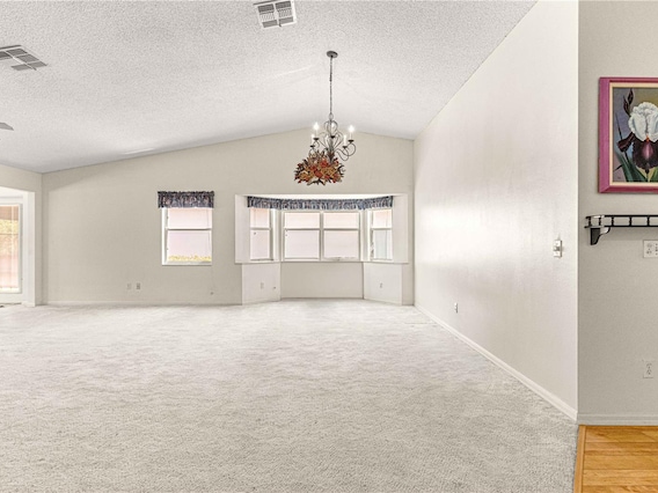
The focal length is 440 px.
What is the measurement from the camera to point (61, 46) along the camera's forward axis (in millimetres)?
3853

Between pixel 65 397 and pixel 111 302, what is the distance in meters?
5.51

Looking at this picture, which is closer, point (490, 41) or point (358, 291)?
point (490, 41)

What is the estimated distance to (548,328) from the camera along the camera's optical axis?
3274 millimetres

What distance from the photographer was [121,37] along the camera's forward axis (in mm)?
3857

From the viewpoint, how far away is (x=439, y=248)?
21.1 ft

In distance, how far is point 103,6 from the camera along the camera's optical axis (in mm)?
3342

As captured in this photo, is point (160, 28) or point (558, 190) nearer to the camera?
point (558, 190)

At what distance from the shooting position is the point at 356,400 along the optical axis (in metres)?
3.23

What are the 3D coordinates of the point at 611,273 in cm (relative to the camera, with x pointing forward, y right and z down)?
(291, 185, 18)

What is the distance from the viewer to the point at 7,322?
646 cm

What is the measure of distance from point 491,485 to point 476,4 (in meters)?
3.51

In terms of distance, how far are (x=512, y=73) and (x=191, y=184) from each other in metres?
6.20

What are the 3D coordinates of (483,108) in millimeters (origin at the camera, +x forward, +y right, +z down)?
(4634, 1624, -1456)

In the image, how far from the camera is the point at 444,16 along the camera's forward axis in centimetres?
386

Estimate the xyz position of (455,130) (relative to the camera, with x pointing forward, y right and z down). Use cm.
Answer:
(561, 161, -148)

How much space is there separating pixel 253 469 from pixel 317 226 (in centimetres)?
744

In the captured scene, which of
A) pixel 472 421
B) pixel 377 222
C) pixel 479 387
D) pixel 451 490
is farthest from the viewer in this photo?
pixel 377 222

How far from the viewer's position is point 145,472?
2.20 meters

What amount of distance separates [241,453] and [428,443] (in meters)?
1.07

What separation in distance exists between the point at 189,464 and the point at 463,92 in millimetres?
4908

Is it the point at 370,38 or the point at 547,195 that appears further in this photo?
the point at 370,38

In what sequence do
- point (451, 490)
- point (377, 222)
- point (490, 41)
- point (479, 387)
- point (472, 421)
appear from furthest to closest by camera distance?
1. point (377, 222)
2. point (490, 41)
3. point (479, 387)
4. point (472, 421)
5. point (451, 490)
